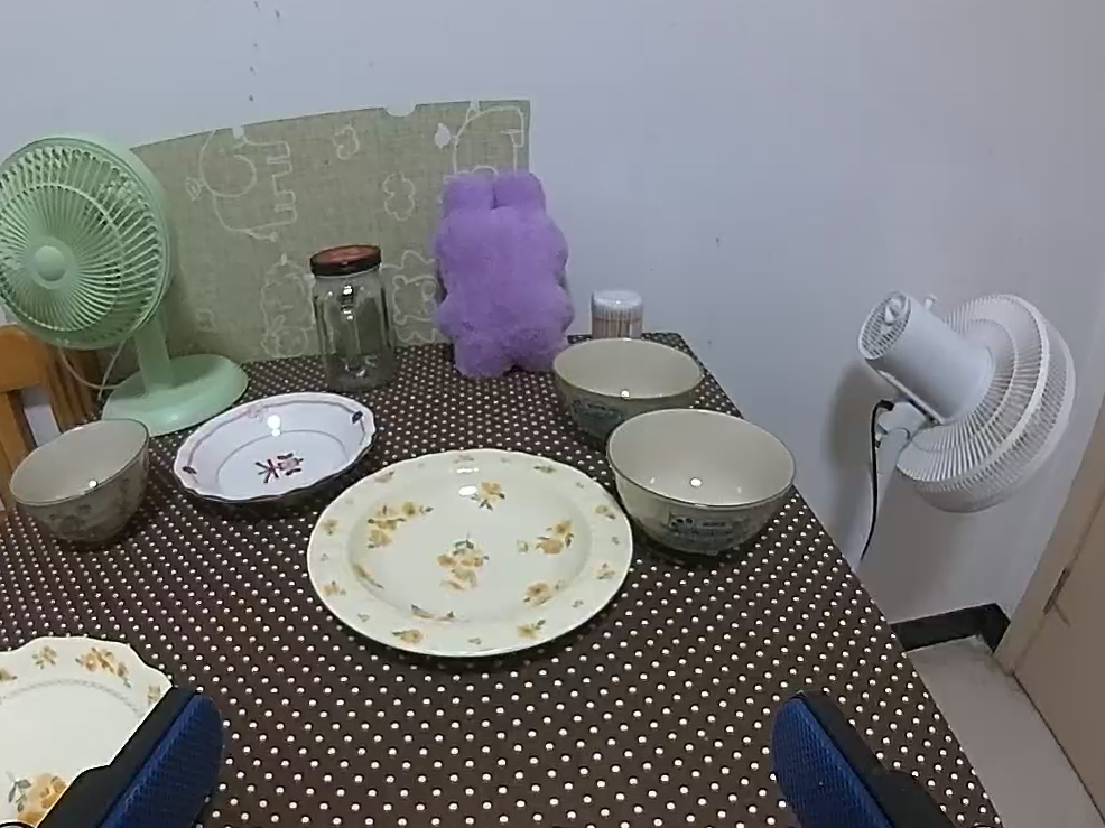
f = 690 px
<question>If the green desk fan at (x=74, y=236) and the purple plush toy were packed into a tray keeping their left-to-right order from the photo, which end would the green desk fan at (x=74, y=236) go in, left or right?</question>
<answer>left</answer>
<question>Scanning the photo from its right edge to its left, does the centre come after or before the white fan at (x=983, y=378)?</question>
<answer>after</answer>
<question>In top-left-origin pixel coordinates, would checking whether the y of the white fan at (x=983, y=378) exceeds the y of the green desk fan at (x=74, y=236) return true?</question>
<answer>yes</answer>
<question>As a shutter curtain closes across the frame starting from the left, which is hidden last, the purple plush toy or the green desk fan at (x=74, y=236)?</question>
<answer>the purple plush toy</answer>
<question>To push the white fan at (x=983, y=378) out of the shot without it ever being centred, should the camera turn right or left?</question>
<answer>left</answer>
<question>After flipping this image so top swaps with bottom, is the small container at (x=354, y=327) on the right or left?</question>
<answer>left</answer>
